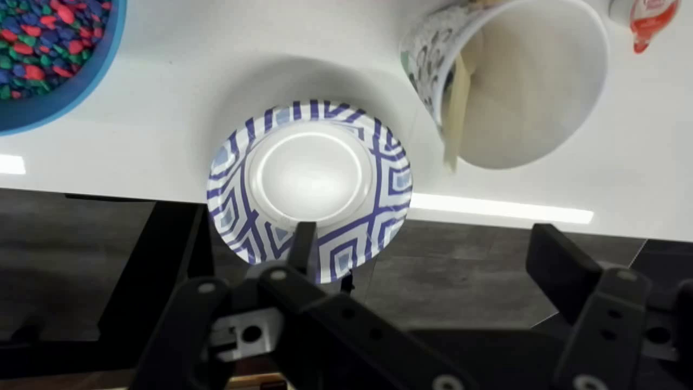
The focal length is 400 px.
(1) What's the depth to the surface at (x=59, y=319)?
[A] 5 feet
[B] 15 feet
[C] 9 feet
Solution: A
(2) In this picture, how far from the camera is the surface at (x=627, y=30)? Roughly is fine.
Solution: 1 foot.
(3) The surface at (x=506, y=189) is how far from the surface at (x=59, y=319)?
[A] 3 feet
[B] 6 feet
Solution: B
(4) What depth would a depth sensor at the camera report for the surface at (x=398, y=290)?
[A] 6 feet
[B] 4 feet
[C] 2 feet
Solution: A
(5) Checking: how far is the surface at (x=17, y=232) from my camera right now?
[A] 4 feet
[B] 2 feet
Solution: A
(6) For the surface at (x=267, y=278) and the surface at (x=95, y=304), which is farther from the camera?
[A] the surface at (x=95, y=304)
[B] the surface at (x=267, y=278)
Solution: A
